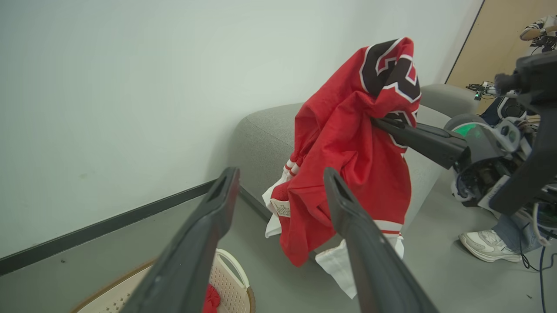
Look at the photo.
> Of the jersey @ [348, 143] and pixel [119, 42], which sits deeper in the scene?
pixel [119, 42]
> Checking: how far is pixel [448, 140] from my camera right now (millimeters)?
190 millimeters
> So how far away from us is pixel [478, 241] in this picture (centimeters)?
72.1 centimeters
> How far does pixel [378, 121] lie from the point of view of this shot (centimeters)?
20.6 centimeters
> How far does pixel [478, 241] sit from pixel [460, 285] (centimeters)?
20.8 centimeters
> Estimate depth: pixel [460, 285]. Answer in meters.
0.622 meters
